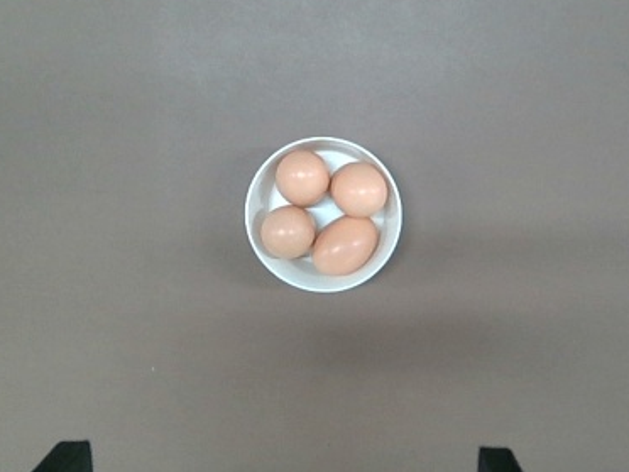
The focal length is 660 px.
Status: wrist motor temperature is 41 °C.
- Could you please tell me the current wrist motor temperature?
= The wrist motor temperature is 41 °C.
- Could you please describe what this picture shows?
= A round white bowl holding four brown eggs sits on a plain grey-brown surface, with two dark gripper tips visible at the bottom edge.
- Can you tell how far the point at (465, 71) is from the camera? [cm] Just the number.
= 51.1
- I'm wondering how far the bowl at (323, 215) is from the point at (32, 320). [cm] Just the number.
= 27.8
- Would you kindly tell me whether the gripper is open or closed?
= It is open.
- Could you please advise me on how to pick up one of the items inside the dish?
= Gently, with a light grip.
